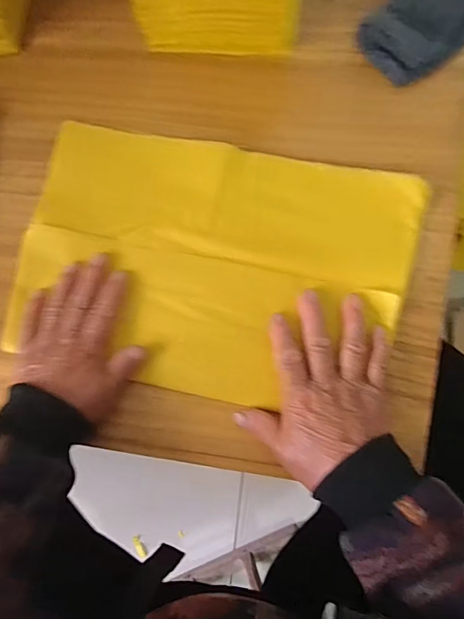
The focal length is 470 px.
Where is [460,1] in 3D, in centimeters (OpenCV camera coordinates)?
(17.6, -23.3, 43.7)

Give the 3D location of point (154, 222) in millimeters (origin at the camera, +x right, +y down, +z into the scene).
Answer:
(-68, -70, 424)

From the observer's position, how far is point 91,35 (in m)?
0.47

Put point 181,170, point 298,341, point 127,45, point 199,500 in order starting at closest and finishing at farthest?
point 298,341
point 181,170
point 127,45
point 199,500

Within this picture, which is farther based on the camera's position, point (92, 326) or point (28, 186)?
point (28, 186)

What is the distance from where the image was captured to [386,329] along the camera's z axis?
389mm

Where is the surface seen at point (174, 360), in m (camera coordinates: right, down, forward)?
(-0.049, 0.045, 0.391)

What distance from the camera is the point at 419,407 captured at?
0.38 m

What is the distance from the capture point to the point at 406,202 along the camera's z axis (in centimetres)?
41.0

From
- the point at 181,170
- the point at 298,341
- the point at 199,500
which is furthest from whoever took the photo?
the point at 199,500

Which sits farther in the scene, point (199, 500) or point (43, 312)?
point (199, 500)

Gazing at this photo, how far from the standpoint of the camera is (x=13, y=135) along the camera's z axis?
0.45m

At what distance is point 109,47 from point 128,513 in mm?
677

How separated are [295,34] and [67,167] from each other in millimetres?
224

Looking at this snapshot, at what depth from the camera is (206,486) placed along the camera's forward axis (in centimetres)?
80.3

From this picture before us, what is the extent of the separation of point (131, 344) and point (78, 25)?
300mm

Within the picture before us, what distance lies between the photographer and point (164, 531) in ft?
2.56

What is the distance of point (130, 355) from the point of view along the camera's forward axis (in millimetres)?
385

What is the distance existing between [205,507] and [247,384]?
50.8 centimetres

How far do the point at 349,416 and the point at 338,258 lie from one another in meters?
0.13

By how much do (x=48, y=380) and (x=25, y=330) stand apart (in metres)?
0.06

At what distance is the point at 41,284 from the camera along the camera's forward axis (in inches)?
16.26

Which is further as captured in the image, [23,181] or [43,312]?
[23,181]
